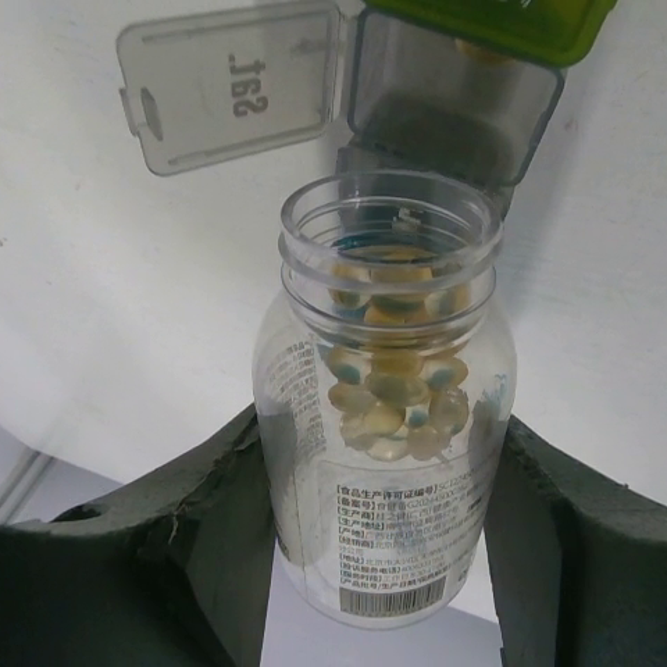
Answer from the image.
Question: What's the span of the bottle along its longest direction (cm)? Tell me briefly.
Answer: Approximately 9.7 centimeters.

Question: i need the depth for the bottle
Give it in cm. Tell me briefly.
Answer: Estimated at 9.0 centimeters.

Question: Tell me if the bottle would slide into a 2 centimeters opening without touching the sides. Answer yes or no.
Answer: No

